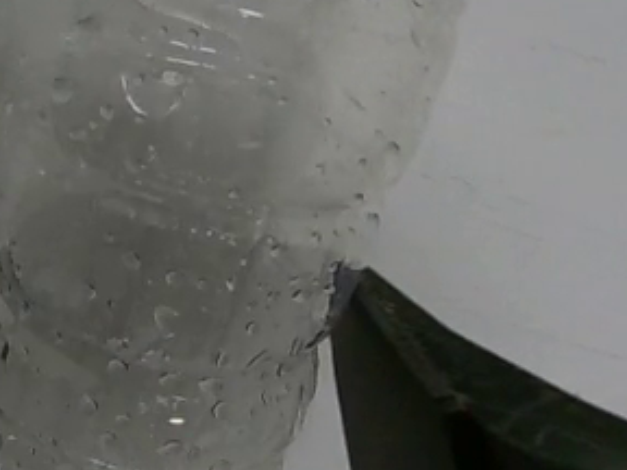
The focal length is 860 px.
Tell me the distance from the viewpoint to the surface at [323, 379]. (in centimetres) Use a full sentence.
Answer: Seen from the camera, the surface at [323, 379] lies at a depth of 20.0 centimetres.
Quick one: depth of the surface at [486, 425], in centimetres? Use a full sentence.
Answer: The estimated depth of the surface at [486, 425] from the camera is 8.2 centimetres.
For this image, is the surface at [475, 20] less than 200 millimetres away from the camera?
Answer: yes
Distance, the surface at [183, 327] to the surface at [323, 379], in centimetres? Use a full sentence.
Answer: The distance of the surface at [183, 327] from the surface at [323, 379] is about 7.9 centimetres.
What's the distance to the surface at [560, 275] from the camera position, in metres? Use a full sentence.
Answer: The camera sees the surface at [560, 275] at a depth of 0.203 metres.
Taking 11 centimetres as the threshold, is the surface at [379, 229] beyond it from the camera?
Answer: yes
